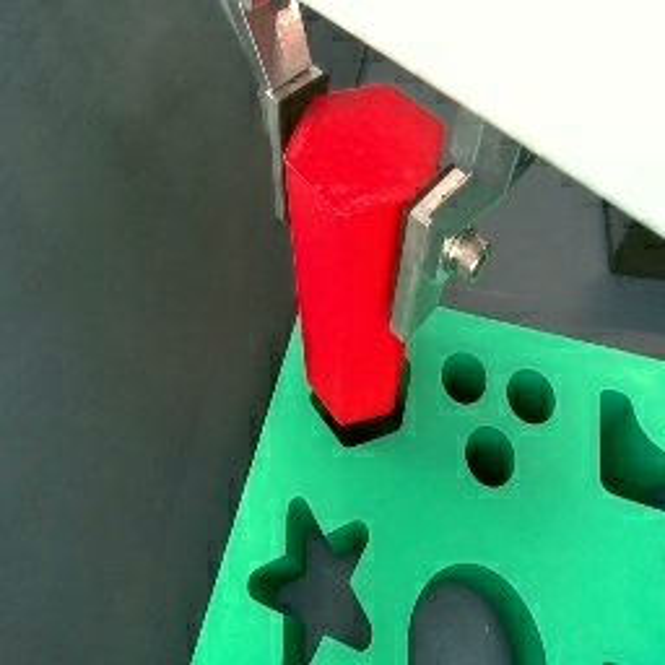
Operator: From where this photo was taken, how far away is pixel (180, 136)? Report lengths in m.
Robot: 0.252 m.
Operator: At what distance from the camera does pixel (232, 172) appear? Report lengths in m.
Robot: 0.272 m.
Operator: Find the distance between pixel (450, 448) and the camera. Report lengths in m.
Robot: 0.191 m.
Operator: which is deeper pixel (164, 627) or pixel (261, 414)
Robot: Pixel (261, 414).
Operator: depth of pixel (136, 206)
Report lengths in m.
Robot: 0.227 m.
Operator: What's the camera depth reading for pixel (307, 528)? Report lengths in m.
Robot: 0.229 m.
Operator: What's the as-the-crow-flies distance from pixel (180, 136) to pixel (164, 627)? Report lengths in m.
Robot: 0.209 m.
